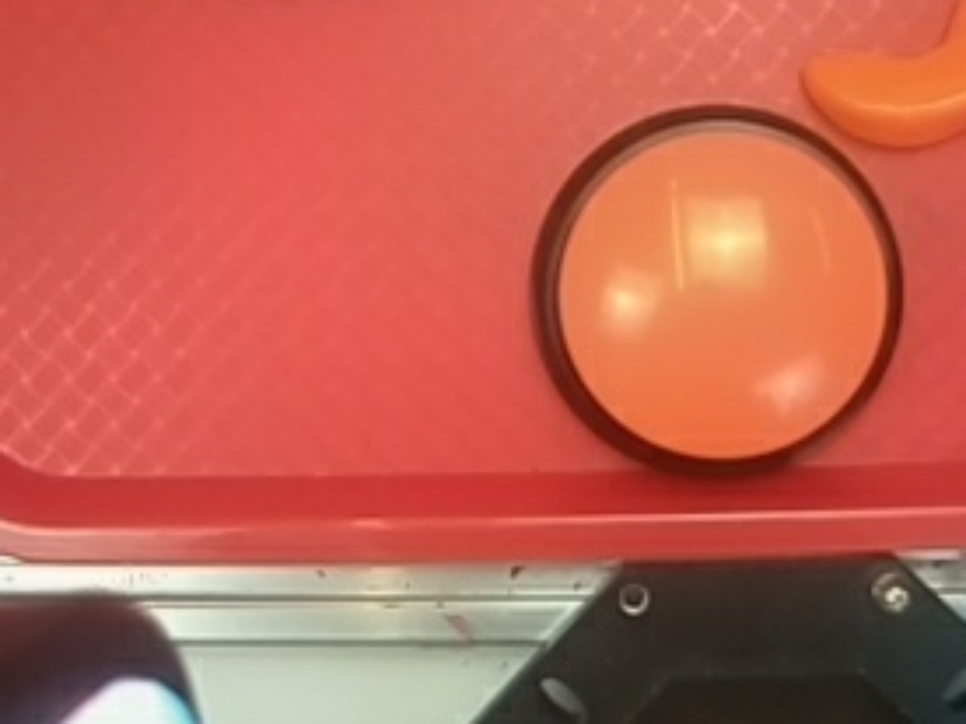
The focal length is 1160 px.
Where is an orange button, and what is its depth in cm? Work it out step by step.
Position in the image: (715, 285)
Edges: (537, 292), (901, 292)
Size in pixels = 901 - 537 = 364 px
True size ≈ 7.9 cm
Depth = focal length × true size / size in pixels = 1160 × 7.9 / 364 = 25.2 cm
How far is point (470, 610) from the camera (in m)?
0.277
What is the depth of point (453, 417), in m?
0.279
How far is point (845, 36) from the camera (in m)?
0.283
